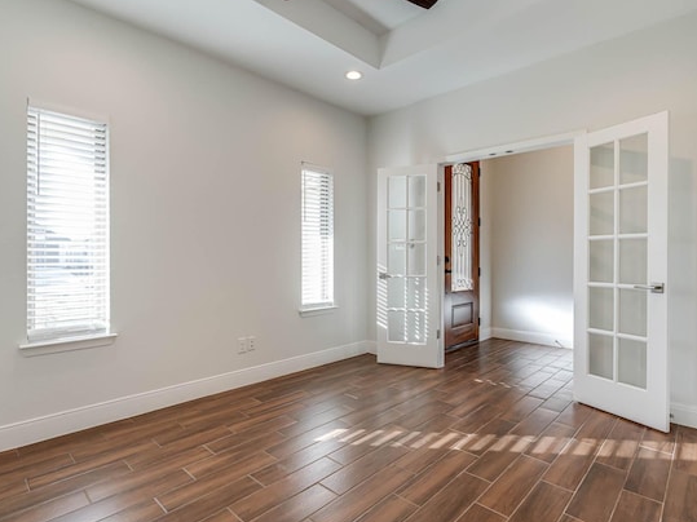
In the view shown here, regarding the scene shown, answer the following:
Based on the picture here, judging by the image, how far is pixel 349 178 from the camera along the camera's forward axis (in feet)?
15.7

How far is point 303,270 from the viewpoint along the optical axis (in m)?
4.30

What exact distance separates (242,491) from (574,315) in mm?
2855

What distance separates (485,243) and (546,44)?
3039mm

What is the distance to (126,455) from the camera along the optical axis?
2.39 m

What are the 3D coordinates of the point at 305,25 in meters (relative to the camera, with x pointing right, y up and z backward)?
(-0.33, 1.82, -3.03)

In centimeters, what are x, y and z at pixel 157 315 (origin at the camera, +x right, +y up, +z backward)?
(-152, -44, -310)

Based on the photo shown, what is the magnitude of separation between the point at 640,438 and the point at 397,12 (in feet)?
12.0

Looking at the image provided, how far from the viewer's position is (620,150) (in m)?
3.01

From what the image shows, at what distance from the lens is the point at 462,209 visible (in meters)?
5.39

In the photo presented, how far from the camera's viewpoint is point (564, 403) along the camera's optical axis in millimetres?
3247

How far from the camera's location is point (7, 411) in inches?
96.1

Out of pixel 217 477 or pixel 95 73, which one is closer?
pixel 217 477

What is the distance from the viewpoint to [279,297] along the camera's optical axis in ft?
13.2

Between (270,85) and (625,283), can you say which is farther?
(270,85)

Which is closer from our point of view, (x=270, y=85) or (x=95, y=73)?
(x=95, y=73)

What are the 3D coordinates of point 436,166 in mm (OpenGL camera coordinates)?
(960, 1041, -4319)

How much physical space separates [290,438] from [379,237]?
2584 millimetres

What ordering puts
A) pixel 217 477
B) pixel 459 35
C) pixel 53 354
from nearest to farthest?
pixel 217 477 → pixel 53 354 → pixel 459 35

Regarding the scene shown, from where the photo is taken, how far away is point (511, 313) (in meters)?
5.78

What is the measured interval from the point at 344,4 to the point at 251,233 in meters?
2.10

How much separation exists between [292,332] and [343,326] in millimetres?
771

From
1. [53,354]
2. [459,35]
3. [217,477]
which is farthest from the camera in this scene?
[459,35]
